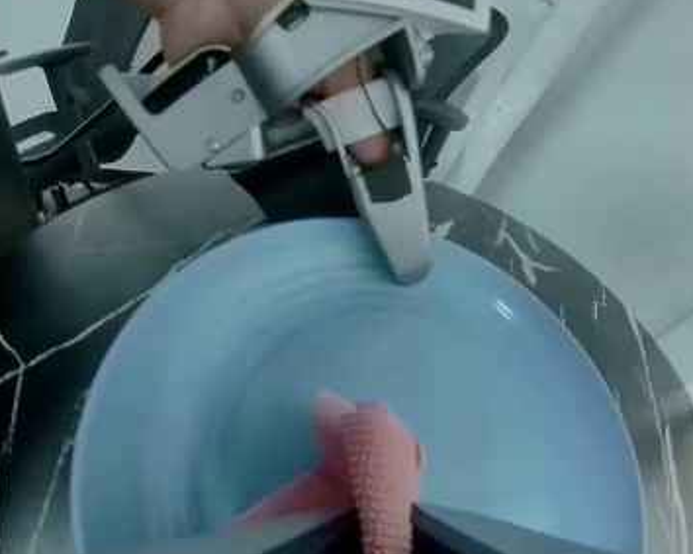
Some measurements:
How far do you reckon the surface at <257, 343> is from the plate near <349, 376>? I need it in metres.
They're about 0.045 metres apart.
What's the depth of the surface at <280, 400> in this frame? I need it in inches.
Estimated at 4.7 inches.
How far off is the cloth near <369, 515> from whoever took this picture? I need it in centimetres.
It's about 6.9 centimetres away.
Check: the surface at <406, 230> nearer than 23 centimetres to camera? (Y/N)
Y
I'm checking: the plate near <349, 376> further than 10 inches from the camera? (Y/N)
N
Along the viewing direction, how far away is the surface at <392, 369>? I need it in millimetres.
That's 142 millimetres.
